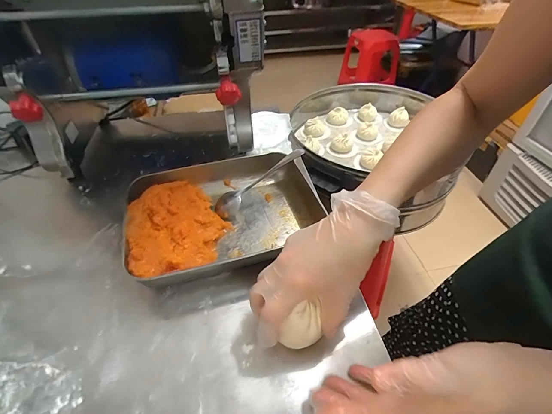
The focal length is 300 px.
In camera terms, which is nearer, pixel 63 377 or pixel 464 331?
pixel 63 377

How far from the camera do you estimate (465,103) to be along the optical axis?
1.055ft

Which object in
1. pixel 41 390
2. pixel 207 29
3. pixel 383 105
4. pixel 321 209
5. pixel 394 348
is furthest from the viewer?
pixel 383 105

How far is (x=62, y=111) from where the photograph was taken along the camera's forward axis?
623 mm

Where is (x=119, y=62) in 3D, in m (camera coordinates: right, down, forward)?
(-0.262, -0.242, 0.504)

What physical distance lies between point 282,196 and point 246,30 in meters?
0.24

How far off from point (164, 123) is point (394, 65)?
2.06 metres

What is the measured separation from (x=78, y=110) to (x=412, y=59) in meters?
2.29

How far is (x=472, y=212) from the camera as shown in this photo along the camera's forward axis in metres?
1.19

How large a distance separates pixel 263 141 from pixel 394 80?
203.8 centimetres

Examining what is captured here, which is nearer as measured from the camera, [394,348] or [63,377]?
[63,377]

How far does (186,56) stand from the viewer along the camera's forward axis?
0.56 metres

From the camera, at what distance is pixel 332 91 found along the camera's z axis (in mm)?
1008

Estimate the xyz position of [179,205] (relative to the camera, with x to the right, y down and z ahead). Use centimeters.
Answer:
(-14.1, -0.2, 43.9)

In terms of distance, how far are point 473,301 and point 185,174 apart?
53.0 cm

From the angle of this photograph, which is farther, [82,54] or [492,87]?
[82,54]

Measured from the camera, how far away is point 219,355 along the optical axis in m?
0.31

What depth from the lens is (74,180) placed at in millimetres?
502

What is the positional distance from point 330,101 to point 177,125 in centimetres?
57.6

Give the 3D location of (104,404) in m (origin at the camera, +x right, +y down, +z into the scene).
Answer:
(-0.158, 0.183, 0.278)

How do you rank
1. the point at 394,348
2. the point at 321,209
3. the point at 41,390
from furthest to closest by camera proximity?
the point at 394,348 > the point at 321,209 > the point at 41,390

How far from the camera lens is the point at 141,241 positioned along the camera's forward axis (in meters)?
0.36

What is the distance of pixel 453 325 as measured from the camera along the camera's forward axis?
21.83 inches
